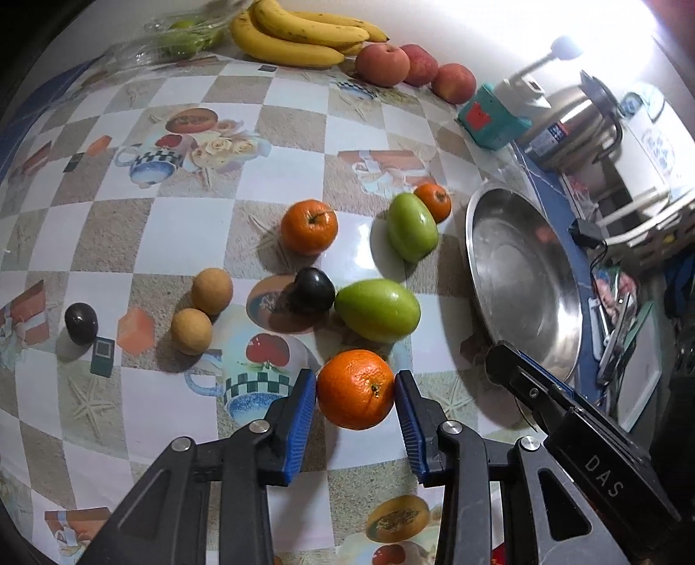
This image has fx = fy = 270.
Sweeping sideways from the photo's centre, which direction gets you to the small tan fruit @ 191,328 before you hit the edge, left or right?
left
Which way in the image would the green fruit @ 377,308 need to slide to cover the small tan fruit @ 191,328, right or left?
left
